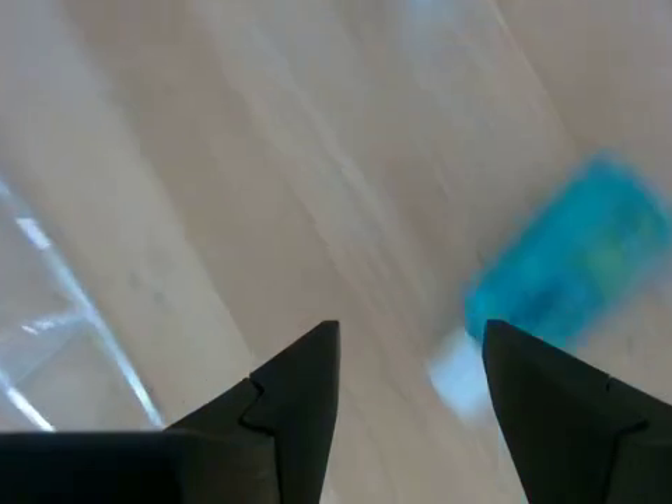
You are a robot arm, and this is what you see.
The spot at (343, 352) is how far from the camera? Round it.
In this image, the depth of the spot at (343, 352) is roughly 17 cm.

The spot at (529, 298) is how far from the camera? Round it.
In this image, the depth of the spot at (529, 298) is roughly 14 cm.

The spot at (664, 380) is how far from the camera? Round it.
In this image, the depth of the spot at (664, 380) is roughly 15 cm.

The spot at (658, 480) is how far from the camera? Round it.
In this image, the depth of the spot at (658, 480) is roughly 5 cm.

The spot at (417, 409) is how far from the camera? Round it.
In this image, the depth of the spot at (417, 409) is roughly 17 cm.

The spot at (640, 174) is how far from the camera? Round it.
In this image, the depth of the spot at (640, 174) is roughly 14 cm.

